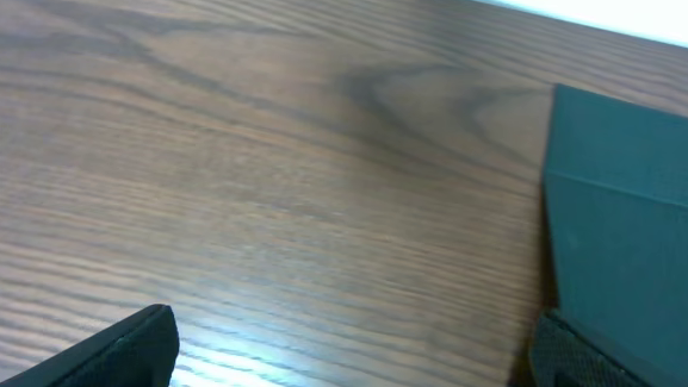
Prompt: What is the distance between the camera and the spot at 426,230? I need it in centimetres. Round it. Write numbers in words.
Response: Thirty centimetres

Prompt: What distance is there between the spot at 426,230 and the spot at 575,61? I need it in centimetres. Round it. Write numbers in words.
Response: Twenty centimetres

Prompt: Find the depth of the spot at 344,154. I need it in centimetres. Round it. Write numbers in words.
Response: Thirty centimetres

Prompt: What depth does the camera see the spot at 290,85 at? I need it in centimetres. Round it. Write numbers in words.
Response: Thirty-one centimetres

Prompt: Using depth, how far is the spot at 344,154 from the spot at 501,160? I need it in centimetres. Round it. Write numbers in words.
Response: Thirteen centimetres

Prompt: The spot at 142,111 to the spot at 290,85, how far? I need it in centimetres. Round it. Write numbers in words.
Response: Twelve centimetres

Prompt: Is the camera more than 10 centimetres away from the spot at 501,160? Reply YES or NO.
Response: YES

